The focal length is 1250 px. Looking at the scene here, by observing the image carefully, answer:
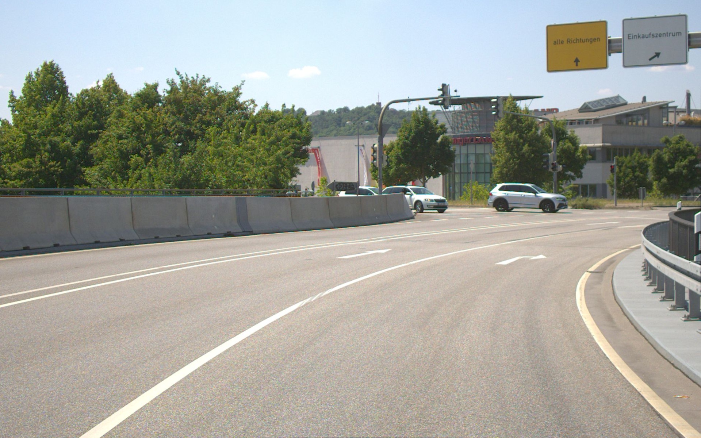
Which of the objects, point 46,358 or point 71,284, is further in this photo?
point 71,284

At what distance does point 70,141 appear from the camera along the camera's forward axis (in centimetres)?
6700

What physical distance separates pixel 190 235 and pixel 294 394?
25.7 m

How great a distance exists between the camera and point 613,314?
54.6ft

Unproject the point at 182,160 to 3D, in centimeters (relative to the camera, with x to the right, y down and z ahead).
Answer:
(-634, -206, 4777)

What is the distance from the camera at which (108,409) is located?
29.2ft

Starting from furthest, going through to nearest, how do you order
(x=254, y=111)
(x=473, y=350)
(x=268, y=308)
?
(x=254, y=111) → (x=268, y=308) → (x=473, y=350)

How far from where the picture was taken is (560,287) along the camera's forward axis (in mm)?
20916

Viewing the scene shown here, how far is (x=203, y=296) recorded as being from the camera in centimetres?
1802

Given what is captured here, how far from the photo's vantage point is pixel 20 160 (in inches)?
2660

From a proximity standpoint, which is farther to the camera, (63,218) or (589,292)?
(63,218)

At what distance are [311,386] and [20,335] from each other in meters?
4.28

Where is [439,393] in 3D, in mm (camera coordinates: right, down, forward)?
(719, 1406, 9902)

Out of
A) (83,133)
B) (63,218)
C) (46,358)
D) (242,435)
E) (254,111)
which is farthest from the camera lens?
(83,133)

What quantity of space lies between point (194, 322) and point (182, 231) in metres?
20.1

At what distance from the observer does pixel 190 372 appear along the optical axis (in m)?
10.9

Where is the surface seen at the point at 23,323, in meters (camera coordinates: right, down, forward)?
(-3.67, 1.22, 14.14)

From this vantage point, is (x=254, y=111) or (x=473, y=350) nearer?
(x=473, y=350)

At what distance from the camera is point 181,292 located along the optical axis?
61.1 feet

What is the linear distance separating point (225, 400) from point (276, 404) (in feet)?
1.36

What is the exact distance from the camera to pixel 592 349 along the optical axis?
1290 cm

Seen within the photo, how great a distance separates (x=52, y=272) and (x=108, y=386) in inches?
492

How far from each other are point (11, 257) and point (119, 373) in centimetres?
1556
